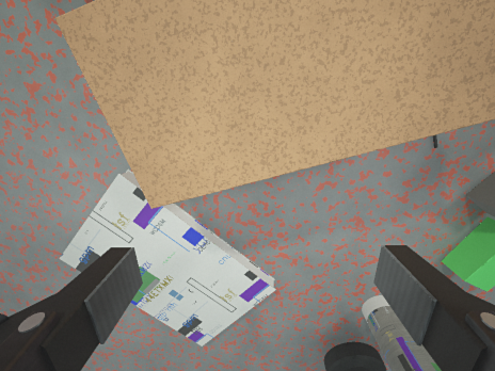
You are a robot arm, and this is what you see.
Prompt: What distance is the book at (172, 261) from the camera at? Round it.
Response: 25 cm

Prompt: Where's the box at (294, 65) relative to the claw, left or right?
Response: Right

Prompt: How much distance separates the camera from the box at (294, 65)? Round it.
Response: 11 cm

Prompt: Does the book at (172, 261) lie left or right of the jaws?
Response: Left

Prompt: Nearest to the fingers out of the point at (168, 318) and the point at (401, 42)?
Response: The point at (401, 42)

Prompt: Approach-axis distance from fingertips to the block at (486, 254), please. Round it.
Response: 11 cm

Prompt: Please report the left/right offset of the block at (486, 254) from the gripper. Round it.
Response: Right: 26 cm

